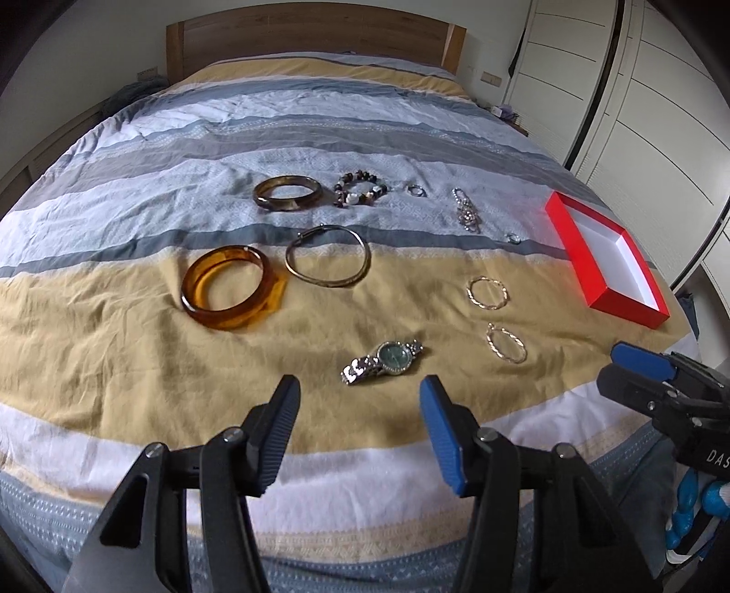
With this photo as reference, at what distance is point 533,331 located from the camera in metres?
0.218

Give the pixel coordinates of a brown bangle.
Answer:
(287, 193)

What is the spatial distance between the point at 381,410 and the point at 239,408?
0.084m

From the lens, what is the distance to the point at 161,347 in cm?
15.5

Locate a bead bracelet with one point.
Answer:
(360, 188)

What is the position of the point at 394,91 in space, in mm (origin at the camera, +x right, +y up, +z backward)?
(126, 817, -829)

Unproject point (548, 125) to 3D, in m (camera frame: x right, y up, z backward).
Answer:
(1.188, 1.151, -1.195)

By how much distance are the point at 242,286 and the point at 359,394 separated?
0.119 meters

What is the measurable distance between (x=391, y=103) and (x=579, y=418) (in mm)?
864

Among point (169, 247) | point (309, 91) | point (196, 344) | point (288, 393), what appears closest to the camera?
point (288, 393)

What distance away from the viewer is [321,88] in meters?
0.739

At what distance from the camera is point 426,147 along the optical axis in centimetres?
43.7

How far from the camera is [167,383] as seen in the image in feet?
0.468

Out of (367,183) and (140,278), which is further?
(367,183)

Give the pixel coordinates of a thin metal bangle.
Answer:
[327, 261]

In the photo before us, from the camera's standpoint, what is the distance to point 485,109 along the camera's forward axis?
1519 millimetres

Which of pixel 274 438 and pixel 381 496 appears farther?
pixel 381 496

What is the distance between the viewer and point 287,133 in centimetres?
40.5

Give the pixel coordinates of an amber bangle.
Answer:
[227,287]

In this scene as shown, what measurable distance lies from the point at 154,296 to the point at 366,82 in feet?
4.037

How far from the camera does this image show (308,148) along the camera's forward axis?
351 millimetres

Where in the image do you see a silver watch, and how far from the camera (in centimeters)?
(382,360), 17.8 centimeters
